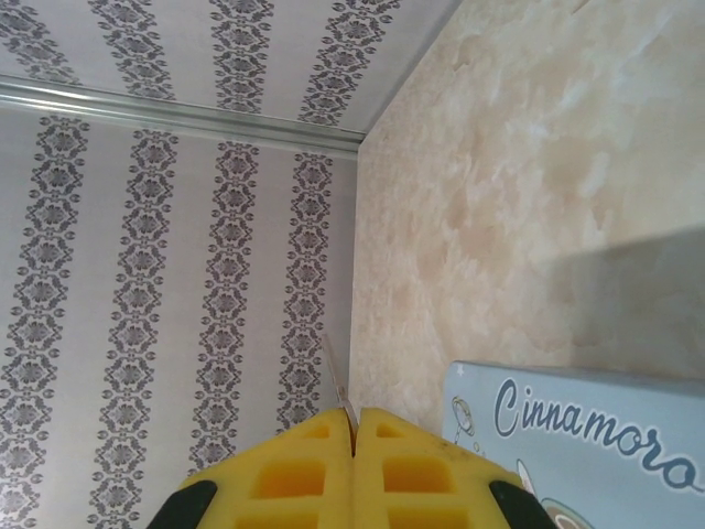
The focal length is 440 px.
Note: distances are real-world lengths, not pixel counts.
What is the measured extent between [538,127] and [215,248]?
56.9cm

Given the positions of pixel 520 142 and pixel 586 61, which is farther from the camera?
pixel 520 142

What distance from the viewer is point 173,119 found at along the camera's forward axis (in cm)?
71.2

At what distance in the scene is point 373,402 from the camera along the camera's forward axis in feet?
1.85

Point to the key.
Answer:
(336, 375)

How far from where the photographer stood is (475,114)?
365 mm

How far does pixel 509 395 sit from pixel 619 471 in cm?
5.2

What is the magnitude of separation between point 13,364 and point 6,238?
0.617 feet

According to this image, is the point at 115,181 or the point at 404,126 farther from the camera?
the point at 115,181

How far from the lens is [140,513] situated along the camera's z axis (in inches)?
25.66

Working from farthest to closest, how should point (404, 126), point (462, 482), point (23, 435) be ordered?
point (23, 435)
point (404, 126)
point (462, 482)

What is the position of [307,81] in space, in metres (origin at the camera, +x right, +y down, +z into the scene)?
(-0.065, -0.274, 0.629)

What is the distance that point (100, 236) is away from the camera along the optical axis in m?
0.68

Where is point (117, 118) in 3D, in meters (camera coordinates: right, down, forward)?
(-0.383, -0.245, 0.699)

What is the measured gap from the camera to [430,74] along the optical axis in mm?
463

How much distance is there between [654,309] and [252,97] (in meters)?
0.64

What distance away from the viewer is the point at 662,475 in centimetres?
10.7

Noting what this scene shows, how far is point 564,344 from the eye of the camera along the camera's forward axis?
0.805ft
